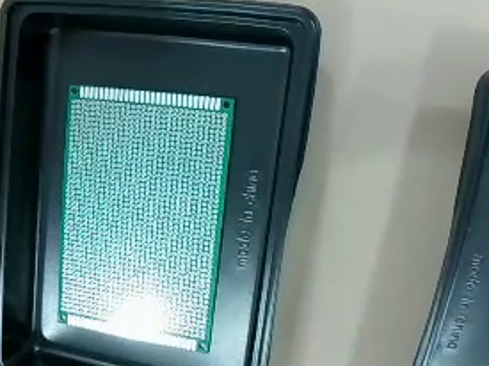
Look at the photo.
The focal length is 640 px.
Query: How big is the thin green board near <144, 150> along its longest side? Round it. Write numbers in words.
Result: twelve centimetres
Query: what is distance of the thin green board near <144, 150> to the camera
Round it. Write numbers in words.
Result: twenty-nine centimetres
